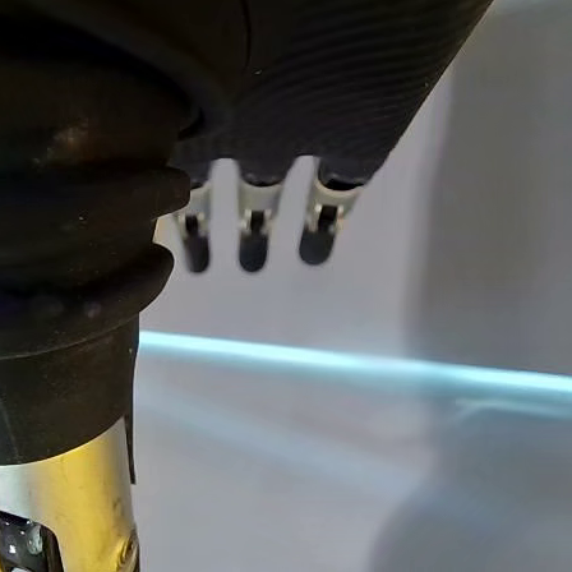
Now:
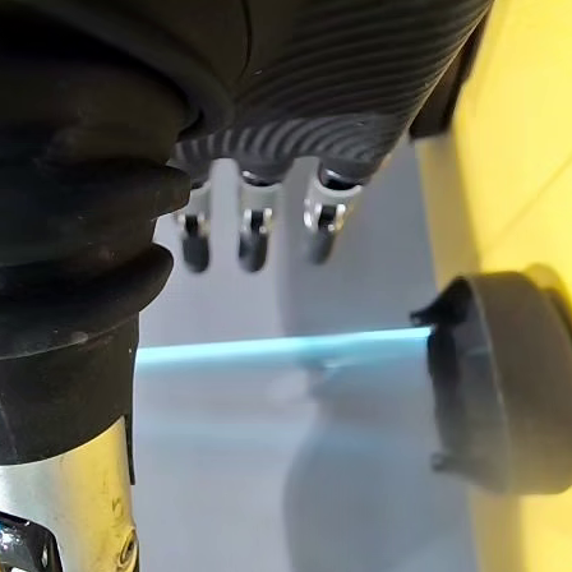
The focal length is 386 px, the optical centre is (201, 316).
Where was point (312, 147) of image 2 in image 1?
on the gripper
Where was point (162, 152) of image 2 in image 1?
on the gripper
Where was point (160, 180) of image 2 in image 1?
on the gripper
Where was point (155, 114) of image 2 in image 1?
on the gripper
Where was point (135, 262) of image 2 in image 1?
on the gripper
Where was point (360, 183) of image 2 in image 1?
on the gripper
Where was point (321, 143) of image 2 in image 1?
on the gripper
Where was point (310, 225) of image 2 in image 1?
on the gripper
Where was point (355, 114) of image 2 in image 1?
on the gripper
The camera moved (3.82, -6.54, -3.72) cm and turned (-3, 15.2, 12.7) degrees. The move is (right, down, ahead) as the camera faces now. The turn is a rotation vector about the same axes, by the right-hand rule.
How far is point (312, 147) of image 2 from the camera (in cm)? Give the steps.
Match in image 1: it moves with the camera, so can't triangulate
Depth by eye ≈ 10.4 cm
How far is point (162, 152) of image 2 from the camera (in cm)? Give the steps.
Match in image 1: it moves with the camera, so can't triangulate
Depth by eye ≈ 7.2 cm
